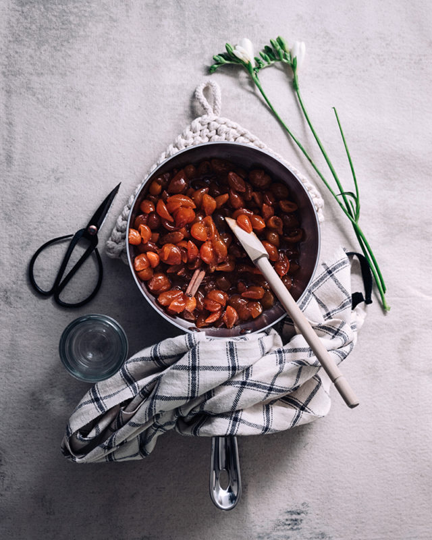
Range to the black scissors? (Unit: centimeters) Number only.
87.5
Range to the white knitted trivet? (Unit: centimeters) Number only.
88.1
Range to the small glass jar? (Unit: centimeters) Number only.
87.8
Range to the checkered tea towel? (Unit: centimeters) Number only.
81.7
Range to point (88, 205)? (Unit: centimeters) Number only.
89.3
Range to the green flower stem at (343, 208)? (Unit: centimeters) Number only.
90.4
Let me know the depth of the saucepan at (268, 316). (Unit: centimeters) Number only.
85.7
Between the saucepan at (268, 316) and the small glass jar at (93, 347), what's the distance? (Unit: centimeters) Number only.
20.3
